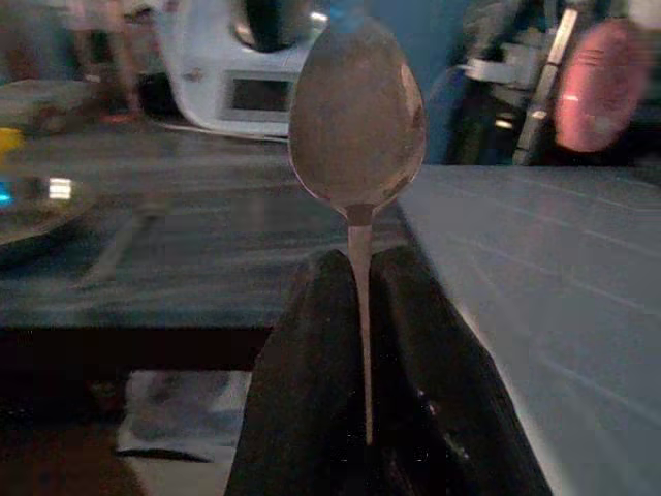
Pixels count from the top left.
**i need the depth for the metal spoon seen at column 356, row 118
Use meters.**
Approximately 0.115m.

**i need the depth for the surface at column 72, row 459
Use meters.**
Approximately 0.901m.

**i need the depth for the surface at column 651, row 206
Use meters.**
Approximately 0.454m.

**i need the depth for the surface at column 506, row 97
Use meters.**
Approximately 0.624m.

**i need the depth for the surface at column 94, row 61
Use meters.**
Approximately 0.677m.

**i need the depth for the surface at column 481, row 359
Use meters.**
Approximately 0.064m.

